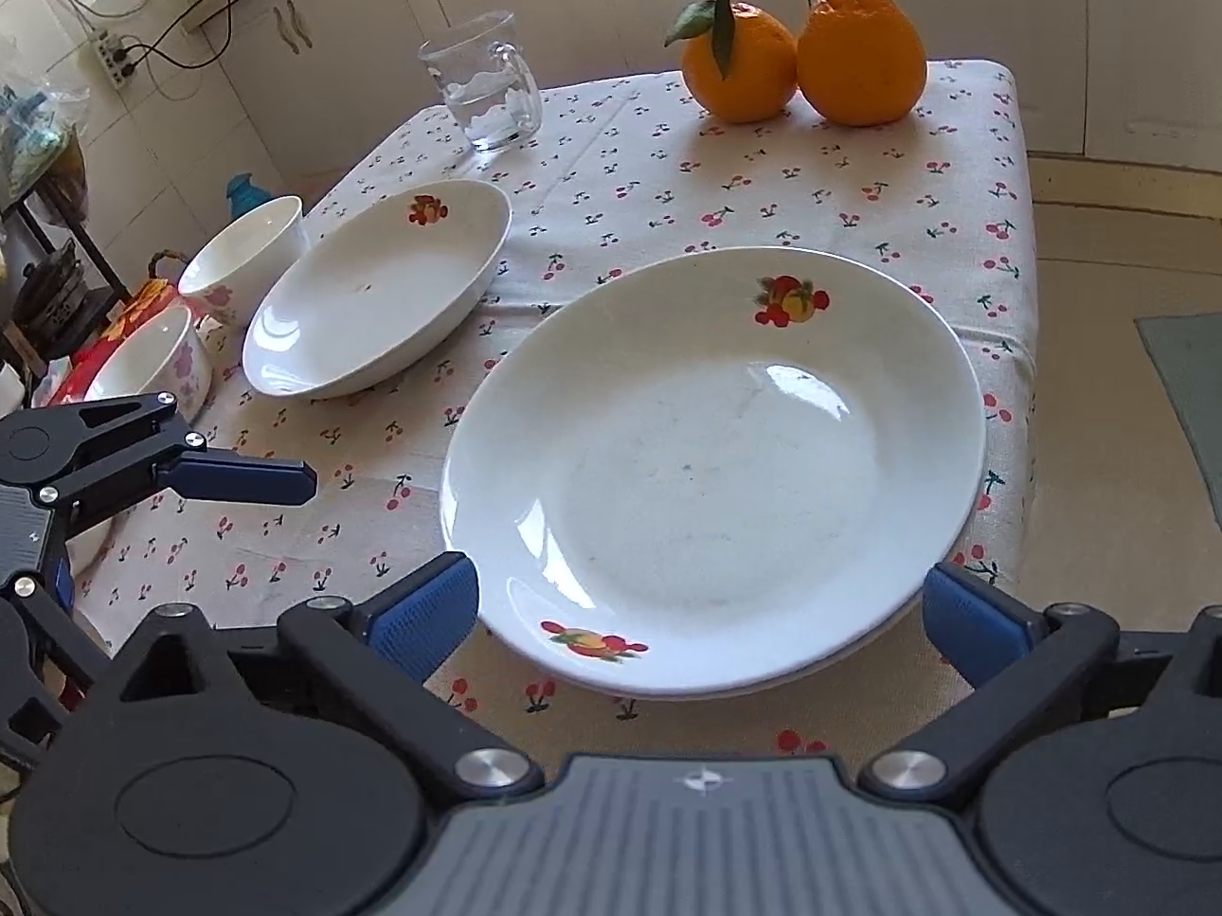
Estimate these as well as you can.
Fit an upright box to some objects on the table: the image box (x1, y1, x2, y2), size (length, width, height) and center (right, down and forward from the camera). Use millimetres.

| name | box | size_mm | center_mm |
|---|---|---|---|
| white plate | [440, 247, 985, 697] | [165, 156, 53] | [31, 0, 225] |

